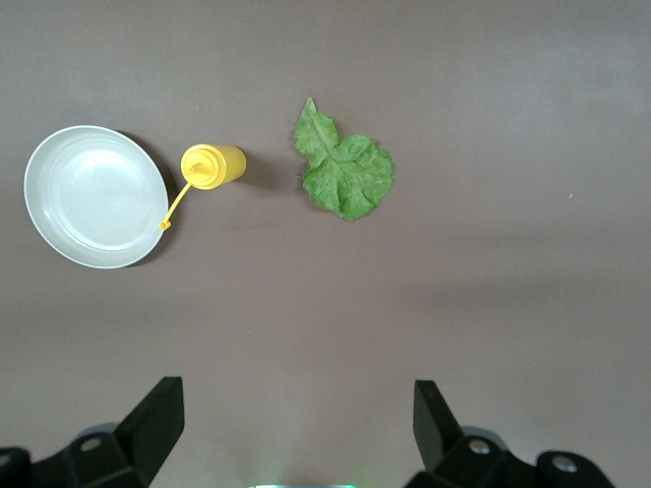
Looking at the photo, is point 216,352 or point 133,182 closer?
point 133,182

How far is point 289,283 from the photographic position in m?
0.592

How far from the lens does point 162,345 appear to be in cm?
61.9

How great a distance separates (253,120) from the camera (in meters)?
0.537

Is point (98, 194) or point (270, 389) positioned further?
point (270, 389)

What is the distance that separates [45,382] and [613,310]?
2.981ft

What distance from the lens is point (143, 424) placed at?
11.8cm

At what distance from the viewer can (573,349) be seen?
0.610 meters

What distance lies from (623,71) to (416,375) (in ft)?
1.689

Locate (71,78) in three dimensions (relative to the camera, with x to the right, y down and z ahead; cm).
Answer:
(-34.6, -22.6, 52.6)

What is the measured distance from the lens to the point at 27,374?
63.5 centimetres

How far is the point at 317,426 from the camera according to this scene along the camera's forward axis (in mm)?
650

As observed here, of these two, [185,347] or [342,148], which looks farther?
[185,347]

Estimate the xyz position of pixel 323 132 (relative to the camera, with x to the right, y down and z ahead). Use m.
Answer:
(-0.005, -0.150, 0.522)

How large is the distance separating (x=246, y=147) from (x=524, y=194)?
396 millimetres

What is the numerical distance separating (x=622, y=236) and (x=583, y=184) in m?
0.101

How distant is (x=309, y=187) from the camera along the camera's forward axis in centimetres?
53.4

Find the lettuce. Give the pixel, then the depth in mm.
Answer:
[346,173], 540 mm
